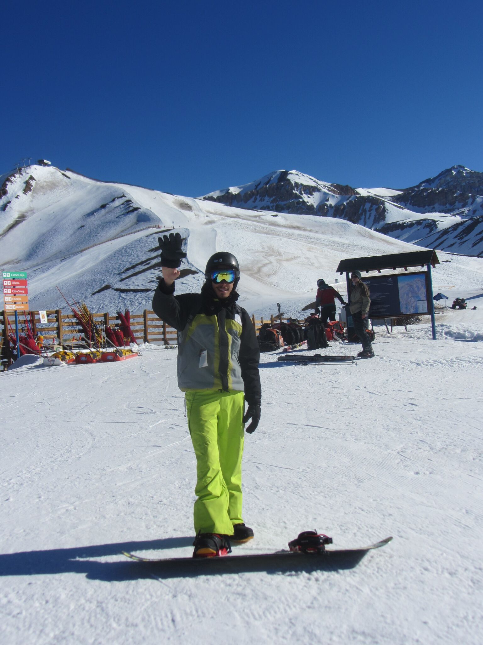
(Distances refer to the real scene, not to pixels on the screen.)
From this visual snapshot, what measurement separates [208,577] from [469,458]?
8.09ft

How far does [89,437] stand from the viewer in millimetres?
4961

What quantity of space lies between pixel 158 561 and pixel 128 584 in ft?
0.53

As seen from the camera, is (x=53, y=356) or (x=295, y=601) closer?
(x=295, y=601)

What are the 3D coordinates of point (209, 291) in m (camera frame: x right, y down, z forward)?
(-0.18, -0.18, 2.69)

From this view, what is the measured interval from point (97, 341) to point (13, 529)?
14.5m

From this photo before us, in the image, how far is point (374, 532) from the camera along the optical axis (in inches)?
98.0

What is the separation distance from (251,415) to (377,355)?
753cm

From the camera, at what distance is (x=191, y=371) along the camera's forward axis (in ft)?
8.41

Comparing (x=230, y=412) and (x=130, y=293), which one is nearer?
(x=230, y=412)

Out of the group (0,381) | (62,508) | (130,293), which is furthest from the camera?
(130,293)

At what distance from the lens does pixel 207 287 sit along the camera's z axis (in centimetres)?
271

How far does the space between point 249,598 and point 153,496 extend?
137 cm

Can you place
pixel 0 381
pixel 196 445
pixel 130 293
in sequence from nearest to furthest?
pixel 196 445 < pixel 0 381 < pixel 130 293

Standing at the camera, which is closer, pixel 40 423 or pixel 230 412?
pixel 230 412

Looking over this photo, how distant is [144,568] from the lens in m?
2.24

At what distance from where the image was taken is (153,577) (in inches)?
84.9

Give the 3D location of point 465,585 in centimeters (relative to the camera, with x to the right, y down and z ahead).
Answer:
(96, 112, 198)

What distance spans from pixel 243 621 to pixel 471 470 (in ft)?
7.56

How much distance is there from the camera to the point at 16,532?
274cm

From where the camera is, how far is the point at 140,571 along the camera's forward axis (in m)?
2.22

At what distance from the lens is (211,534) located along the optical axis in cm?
230

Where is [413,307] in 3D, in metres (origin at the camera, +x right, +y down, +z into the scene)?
(4.61, -0.41, 12.40)
